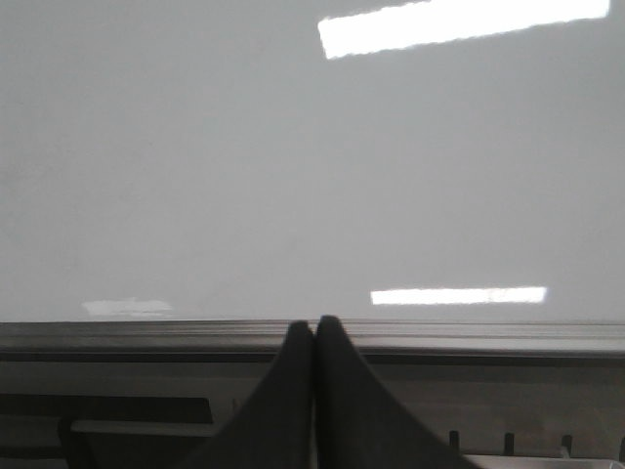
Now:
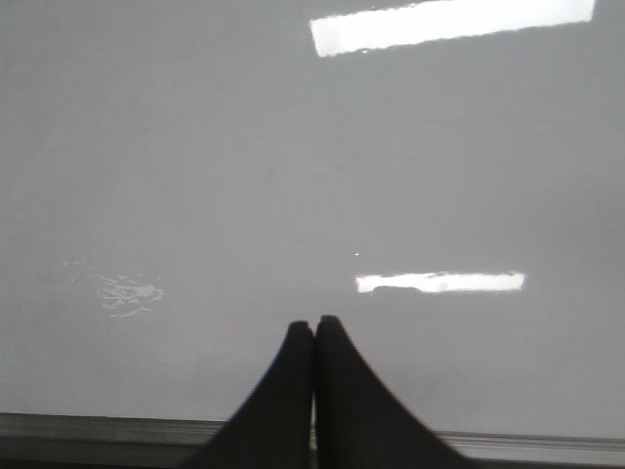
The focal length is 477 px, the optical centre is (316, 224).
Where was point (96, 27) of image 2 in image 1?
out of view
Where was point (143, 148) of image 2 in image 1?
[120, 29]
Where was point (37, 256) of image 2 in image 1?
[3, 150]
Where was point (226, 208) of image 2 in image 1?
[209, 87]
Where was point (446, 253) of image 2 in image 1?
[461, 119]
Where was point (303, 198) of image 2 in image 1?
[296, 71]
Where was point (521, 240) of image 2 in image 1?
[550, 99]
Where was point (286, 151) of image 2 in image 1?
[277, 22]
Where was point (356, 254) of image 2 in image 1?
[357, 127]
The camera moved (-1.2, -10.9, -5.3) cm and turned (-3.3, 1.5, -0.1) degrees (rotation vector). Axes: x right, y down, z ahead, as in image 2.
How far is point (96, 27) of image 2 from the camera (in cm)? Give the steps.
In image 1: out of view, so can't triangulate
Estimated depth ~ 44.4 cm
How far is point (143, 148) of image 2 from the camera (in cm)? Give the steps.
In image 1: (120, 29)
Lens distortion: small
With the camera's turn undone = (120, 29) rotated by (3.3, -1.5, 0.1) degrees = (100, -7)
Shift in y = -7 - 148 = -155 px
Pixels from centre = -7 - 224 = -231 px
Depth = (focal length * move down - pixels from centre * move ahead) / shift = (477 * (-10.9) - (-231) * (-5.3)) / (-155) = (-5199.3 - 1224.3) / (-155) = -6423.6 / (-155) = 41.4 cm
